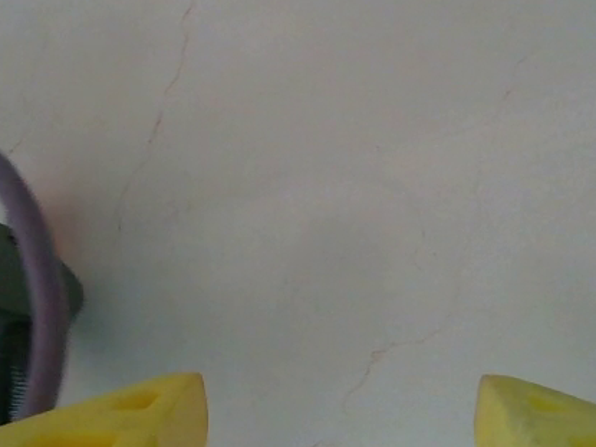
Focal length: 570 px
(1) Estimate the real-world distance between point 420,299 and point 507,361. Measure in m. No need to be exact. Leave out the unit.
Solution: 0.04
(2) Identify the one closer to the camera: point 420,299 or point 220,362.
Solution: point 420,299
(3) How far does point 117,131 sit from point 214,40 (m)? No need to be exact. Leave out the unit.
Solution: 0.08
(4) I want to know how far point 114,395 is from the camera. Measure in m. No need to be exact. Leave out the unit.
Solution: 0.08
(5) Quick one: depth of point 507,361 (m)? No need to be exact. Leave out the unit.
Solution: 0.21
(6) Report the depth value at point 117,131. Measure in m. No need to be exact. Leave out the unit.
Solution: 0.32
(7) How far into the scene is point 214,40, counting from the camera (m)? No need to be exact. Leave out the unit.
Solution: 0.28
(8) How far is point 220,362 to point 114,395 (m)? No need to be exact. Leave out the unit.
Solution: 0.20
